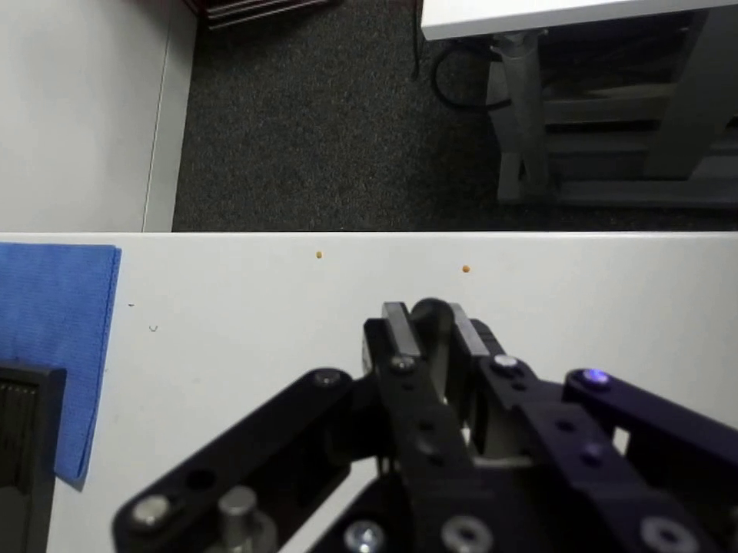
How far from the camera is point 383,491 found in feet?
0.287

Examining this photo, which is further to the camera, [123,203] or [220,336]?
[123,203]

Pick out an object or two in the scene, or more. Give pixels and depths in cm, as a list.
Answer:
- dark-handled utensil (433, 313): 16.5 cm

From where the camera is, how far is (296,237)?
0.371 metres

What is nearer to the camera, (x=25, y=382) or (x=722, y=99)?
(x=25, y=382)

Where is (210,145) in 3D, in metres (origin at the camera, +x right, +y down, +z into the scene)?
(-0.476, -0.393, 1.539)

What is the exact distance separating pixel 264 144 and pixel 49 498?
120.5 centimetres

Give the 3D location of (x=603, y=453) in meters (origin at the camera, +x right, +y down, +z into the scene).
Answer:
(0.038, 0.029, 0.091)

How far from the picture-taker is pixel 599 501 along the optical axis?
77 mm

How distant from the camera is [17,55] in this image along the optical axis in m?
1.097

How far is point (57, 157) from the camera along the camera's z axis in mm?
1197

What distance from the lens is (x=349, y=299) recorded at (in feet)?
1.150

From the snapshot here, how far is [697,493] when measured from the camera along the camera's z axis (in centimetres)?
10.4

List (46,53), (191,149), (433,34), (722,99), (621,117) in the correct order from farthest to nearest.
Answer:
(191,149) > (46,53) > (621,117) > (722,99) > (433,34)

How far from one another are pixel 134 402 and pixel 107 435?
0.037 m

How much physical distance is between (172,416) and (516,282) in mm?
263

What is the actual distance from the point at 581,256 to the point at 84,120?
4.337ft

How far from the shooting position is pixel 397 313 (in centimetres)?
16.0
